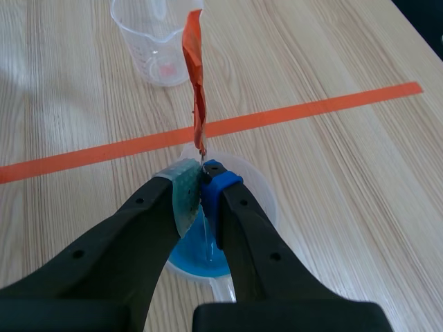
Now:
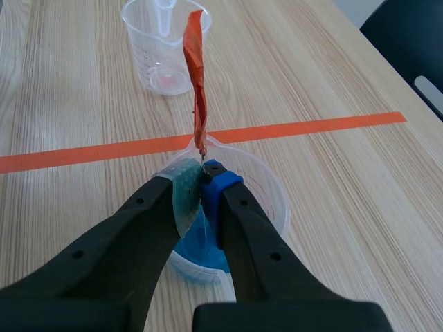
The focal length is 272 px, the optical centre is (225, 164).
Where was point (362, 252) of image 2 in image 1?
[363, 238]
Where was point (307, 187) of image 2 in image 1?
[310, 173]
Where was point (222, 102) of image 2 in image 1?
[223, 88]
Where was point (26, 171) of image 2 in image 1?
[42, 176]
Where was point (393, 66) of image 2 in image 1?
[418, 19]
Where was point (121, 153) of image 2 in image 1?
[126, 151]
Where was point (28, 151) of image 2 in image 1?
[41, 156]
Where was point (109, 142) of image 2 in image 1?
[114, 140]
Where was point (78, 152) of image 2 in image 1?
[86, 153]
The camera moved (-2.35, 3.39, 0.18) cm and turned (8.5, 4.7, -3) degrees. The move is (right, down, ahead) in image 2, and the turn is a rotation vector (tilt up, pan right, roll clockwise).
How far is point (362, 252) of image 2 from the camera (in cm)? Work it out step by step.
In image 1: (363, 238)
Lens distortion: small
With the camera's turn undone = (363, 238) rotated by (-8.5, -4.7, 3) degrees = (337, 287)
Disparity in y = 287 - 252 = 35 px
Pixels from centre = 287 - 164 = 123 px
Depth = (focal length * move down - pixels from centre * move ahead) / disparity = (272 * 3.39 - 123 * 0.18) / 35 = (922.08 - 22.14) / 35 = 899.94 / 35 = 25.7 cm
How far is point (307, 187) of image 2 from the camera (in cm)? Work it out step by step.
In image 1: (310, 173)
Lens distortion: small
With the camera's turn undone = (310, 173) rotated by (-8.5, -4.7, 3) degrees = (286, 217)
Disparity in y = 217 - 187 = 30 px
Pixels from centre = 217 - 164 = 53 px
Depth = (focal length * move down - pixels from centre * move ahead) / disparity = (272 * 3.39 - 53 * 0.18) / 30 = (922.08 - 9.54) / 30 = 912.54 / 30 = 30.4 cm
